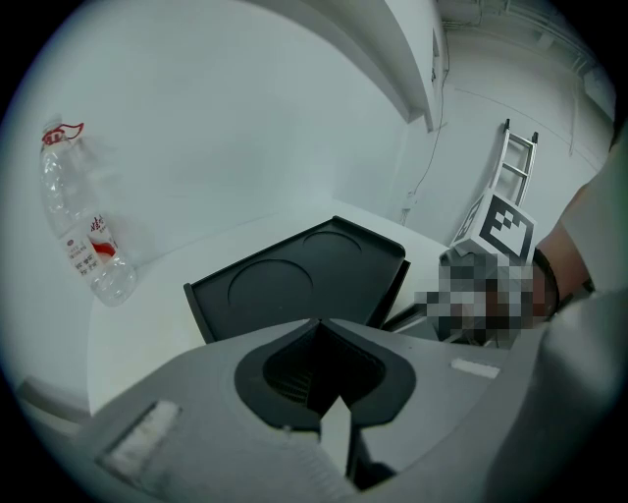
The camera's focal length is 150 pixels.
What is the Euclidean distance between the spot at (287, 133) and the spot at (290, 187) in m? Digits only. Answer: 0.156
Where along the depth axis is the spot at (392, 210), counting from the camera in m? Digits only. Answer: 1.417
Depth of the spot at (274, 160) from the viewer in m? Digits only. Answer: 0.349
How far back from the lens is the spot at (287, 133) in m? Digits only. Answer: 0.330
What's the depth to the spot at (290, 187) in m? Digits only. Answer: 0.435
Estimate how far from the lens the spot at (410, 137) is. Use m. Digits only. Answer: 0.932
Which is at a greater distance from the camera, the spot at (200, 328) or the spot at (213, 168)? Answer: spot at (213, 168)
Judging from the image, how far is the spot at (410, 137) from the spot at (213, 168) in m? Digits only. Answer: 1.444
